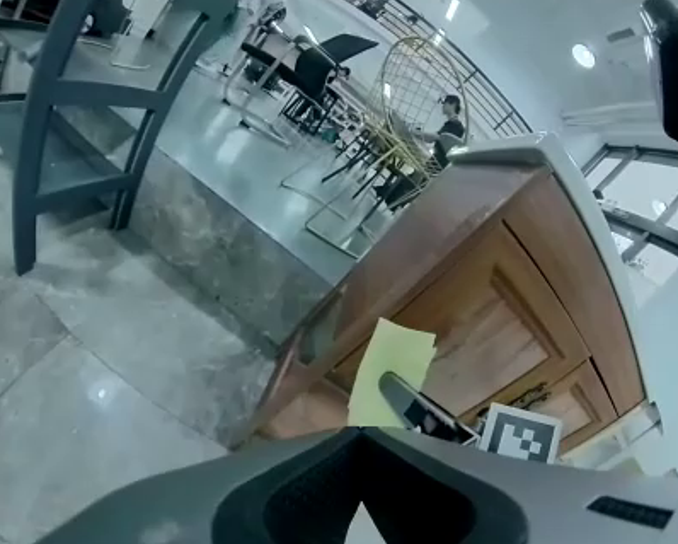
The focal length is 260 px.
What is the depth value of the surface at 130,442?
353mm.

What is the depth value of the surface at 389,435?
86mm.

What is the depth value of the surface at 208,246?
706mm.

